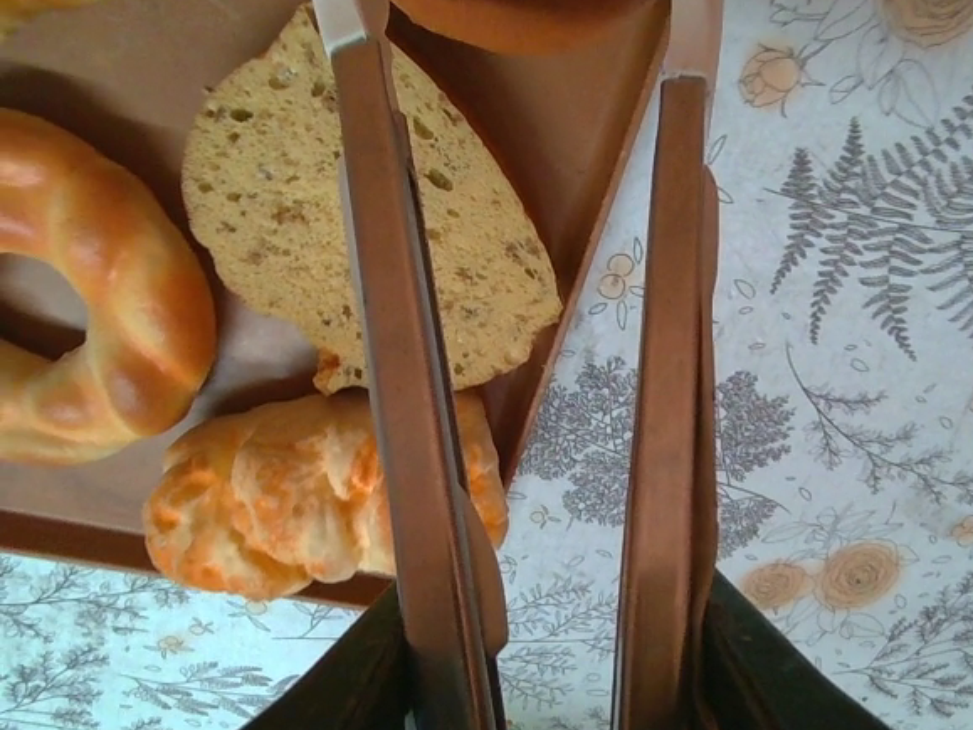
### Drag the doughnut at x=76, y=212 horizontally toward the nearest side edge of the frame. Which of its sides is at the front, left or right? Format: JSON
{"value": "left"}

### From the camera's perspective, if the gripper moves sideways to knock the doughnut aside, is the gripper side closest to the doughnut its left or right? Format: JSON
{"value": "left"}

